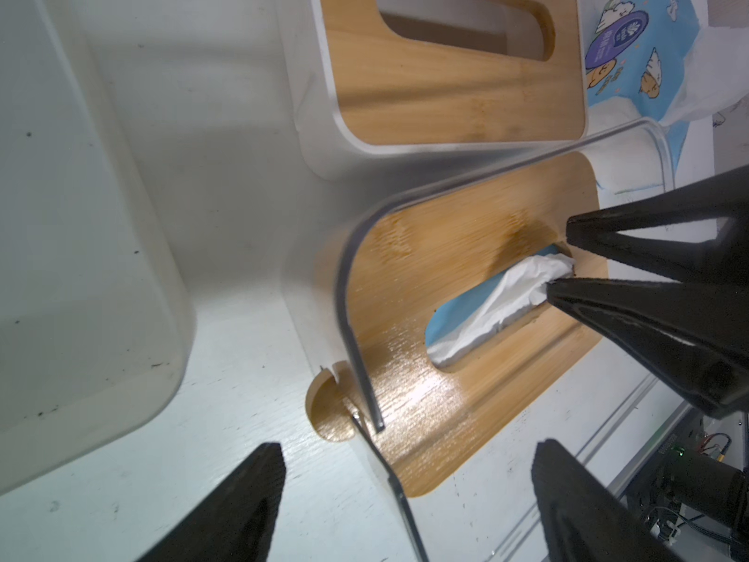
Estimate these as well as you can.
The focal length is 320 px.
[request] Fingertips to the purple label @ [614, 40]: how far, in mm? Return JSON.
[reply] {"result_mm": 335}
